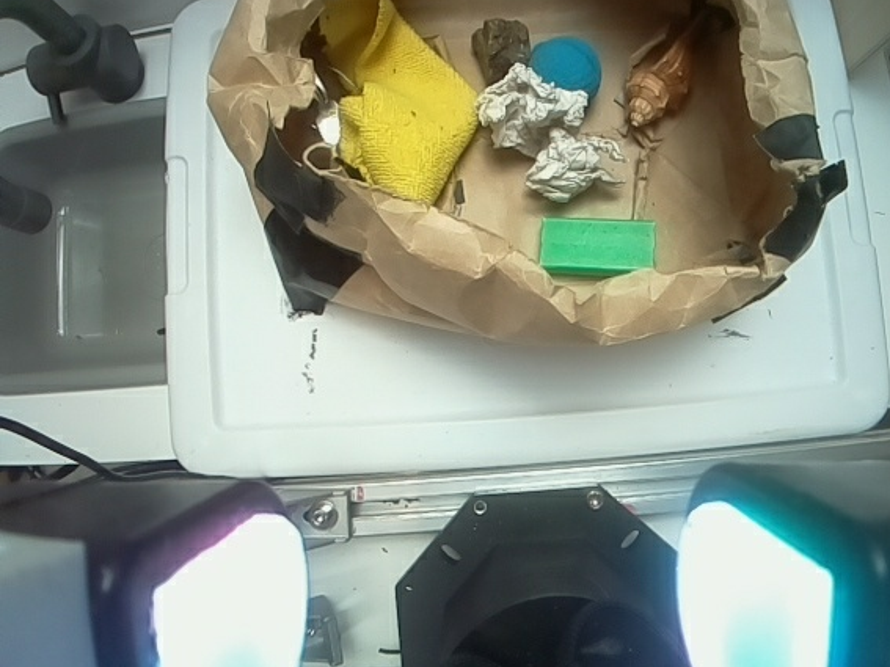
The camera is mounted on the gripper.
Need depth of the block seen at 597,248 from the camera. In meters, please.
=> Roughly 0.275 meters.
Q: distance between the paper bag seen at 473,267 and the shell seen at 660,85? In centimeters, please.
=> Close to 16.9 centimeters.
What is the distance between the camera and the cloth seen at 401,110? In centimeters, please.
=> It's about 26.1 centimeters away.
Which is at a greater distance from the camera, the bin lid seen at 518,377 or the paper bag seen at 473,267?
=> The farther one is the bin lid.
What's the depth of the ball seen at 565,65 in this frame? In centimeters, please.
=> 25.9 centimeters.
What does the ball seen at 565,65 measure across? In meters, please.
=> It measures about 0.038 meters.
